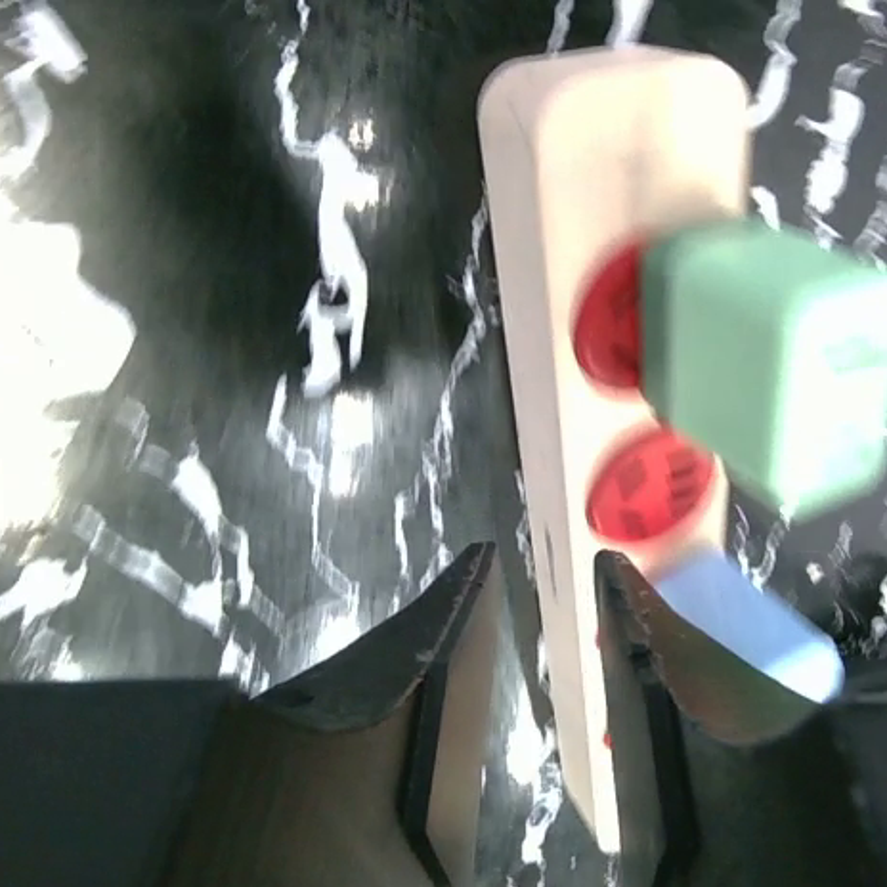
the green plug seen at (777,335) approach depth from the gripper tips - 0.8 cm
lateral correction for the green plug seen at (777,335) - Right
